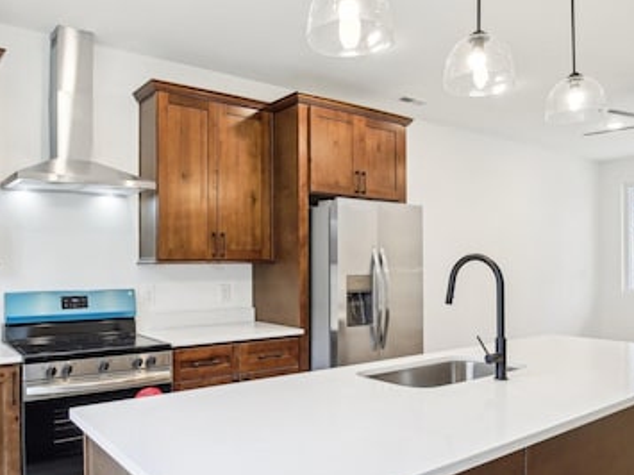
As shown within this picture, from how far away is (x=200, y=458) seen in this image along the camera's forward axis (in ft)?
3.97

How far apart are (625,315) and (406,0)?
19.3ft

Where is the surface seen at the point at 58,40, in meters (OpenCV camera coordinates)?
(-1.44, -1.09, 3.13)

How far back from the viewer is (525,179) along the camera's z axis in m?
6.43

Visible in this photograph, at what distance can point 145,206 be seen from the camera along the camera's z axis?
3.48 metres

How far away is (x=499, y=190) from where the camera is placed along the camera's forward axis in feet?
20.0

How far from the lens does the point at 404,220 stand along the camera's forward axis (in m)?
4.06

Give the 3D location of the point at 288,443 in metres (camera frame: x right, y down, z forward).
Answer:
(-0.07, 0.48, 1.31)

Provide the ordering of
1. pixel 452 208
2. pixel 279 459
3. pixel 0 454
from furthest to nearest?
pixel 452 208, pixel 0 454, pixel 279 459

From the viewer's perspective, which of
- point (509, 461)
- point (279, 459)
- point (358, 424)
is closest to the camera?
point (279, 459)

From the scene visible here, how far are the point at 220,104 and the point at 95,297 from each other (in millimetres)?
1417

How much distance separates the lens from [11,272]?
3.06 m

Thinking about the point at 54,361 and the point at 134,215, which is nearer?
the point at 54,361

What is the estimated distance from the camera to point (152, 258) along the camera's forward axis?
336 cm

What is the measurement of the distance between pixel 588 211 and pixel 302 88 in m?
4.64

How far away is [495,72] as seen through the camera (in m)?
2.12

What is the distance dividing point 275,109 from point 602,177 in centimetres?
532

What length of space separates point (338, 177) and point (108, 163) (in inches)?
58.1

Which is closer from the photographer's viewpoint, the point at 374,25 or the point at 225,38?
the point at 374,25

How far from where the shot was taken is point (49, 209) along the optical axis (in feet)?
10.5

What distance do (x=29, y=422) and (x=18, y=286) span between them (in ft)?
2.78

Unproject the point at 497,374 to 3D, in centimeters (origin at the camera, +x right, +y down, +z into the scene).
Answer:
(64, 49, 208)
